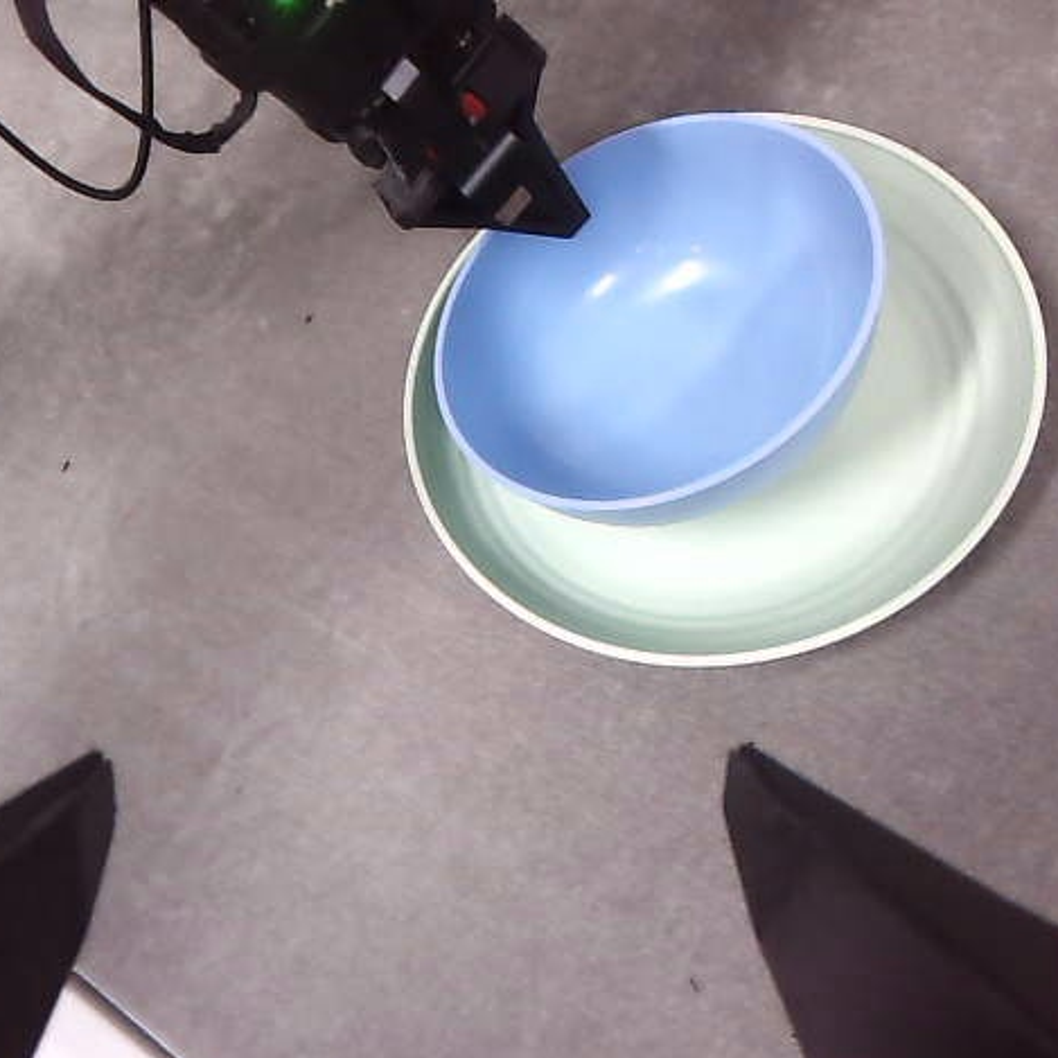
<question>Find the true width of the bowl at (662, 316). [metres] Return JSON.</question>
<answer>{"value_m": 0.140}</answer>
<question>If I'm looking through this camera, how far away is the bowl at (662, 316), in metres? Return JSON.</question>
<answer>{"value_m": 0.363}</answer>
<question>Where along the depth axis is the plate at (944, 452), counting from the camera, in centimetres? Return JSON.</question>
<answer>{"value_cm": 31.6}</answer>
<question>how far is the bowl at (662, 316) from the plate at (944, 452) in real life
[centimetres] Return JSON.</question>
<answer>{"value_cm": 10.3}</answer>
